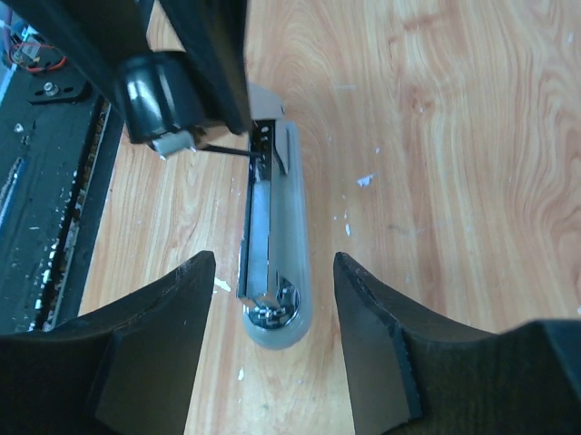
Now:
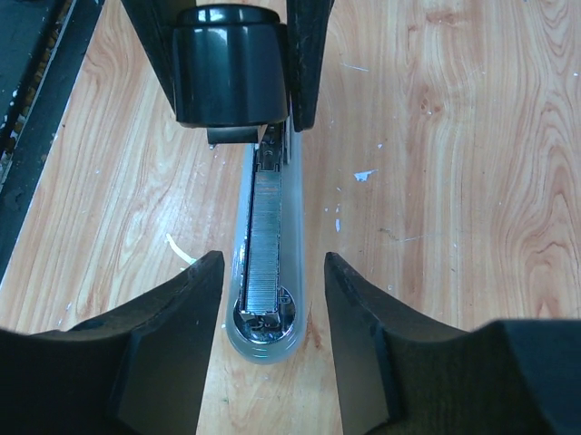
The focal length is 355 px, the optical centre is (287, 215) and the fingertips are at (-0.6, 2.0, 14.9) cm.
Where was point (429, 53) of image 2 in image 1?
[412, 57]
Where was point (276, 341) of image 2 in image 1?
[283, 326]
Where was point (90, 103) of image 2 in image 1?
[129, 168]
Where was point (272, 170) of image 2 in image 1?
[266, 179]
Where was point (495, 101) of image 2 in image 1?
[486, 83]
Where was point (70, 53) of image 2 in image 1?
[113, 133]
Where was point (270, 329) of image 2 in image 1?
[277, 316]
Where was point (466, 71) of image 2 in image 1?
[451, 63]
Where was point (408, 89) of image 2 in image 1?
[397, 93]
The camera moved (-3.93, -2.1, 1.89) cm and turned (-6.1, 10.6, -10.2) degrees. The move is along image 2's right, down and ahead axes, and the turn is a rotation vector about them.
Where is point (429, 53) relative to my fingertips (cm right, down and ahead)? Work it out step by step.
In image 1: (412, 57)
Lens distortion: small
With the camera's turn undone = (412, 57) rotated by (6.1, -10.6, 10.2) degrees = (375, 39)
Disparity in x = 375 - 429 = -54 px
Pixels from centre = 375 - 287 = 88 px
Depth = (focal length * move right - pixels from centre * move ahead) / disparity = (355 * (-3.93) - 88 * 1.89) / (-54) = (-1395.15 - 166.32) / (-54) = -1561.47 / (-54) = 28.9 cm
Right of the camera ~ 11.7 cm
Down from the camera ~ -13.3 cm
Offset = (right, down, depth) - fingertips = (11.7, -13.3, 28.9) - (-0.6, 2.0, 14.9) = (12.3, -15.3, 14.0) cm
Between the fingers? no
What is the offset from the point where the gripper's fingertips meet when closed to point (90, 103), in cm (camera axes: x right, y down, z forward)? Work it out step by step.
In image 1: (129, 168)
Lens distortion: small
With the camera's turn undone = (129, 168) rotated by (6.1, -10.6, 10.2) degrees = (53, 84)
Disparity in x = 53 - 90 = -37 px
Pixels from centre = 53 - 287 = -234 px
Depth = (focal length * move right - pixels from centre * move ahead) / disparity = (355 * (-3.93) - (-234) * 1.89) / (-37) = (-1395.15 - (-442.26)) / (-37) = -952.89 / (-37) = 25.8 cm
Right of the camera ~ -14.5 cm
Down from the camera ~ -8.3 cm
Offset = (right, down, depth) - fingertips = (-14.5, -8.3, 25.8) - (-0.6, 2.0, 14.9) = (-13.9, -10.3, 10.9) cm
Between the fingers? no
